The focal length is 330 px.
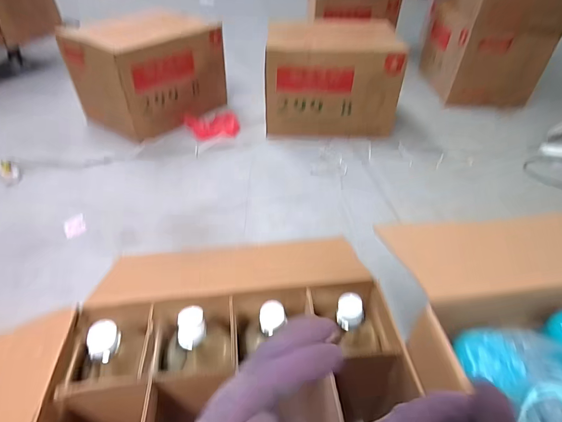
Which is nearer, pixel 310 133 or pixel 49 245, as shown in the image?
pixel 49 245

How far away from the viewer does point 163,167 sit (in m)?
1.539

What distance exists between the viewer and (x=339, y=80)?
159.0cm

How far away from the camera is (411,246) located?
109.9 cm

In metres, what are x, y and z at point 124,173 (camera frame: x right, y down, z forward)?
(-0.690, -0.164, 1.471)

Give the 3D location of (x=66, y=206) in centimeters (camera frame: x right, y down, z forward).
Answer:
(-84.4, -1.8, 131.3)

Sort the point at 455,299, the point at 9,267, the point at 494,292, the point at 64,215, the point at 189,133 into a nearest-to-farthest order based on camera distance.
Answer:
the point at 494,292
the point at 455,299
the point at 9,267
the point at 64,215
the point at 189,133

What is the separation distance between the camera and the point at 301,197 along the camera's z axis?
144.1 centimetres

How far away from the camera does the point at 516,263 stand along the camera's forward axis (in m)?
0.822

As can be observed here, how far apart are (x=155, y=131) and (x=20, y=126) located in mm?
582

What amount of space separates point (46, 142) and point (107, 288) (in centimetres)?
124.4

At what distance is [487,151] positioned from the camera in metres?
1.878

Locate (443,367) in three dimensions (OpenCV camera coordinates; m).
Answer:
(0.230, 0.222, 0.474)

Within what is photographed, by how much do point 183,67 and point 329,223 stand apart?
109.4cm

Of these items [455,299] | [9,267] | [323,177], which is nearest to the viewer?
[455,299]

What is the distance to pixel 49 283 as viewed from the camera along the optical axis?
3.572 ft

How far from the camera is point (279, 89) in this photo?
5.314 ft

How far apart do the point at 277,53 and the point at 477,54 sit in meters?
1.250

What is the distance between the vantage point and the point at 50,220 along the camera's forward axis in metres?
1.254

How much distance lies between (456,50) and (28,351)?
2427mm

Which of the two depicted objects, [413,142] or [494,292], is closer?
[494,292]

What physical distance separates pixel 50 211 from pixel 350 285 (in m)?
1.195

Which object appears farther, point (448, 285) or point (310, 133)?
point (310, 133)
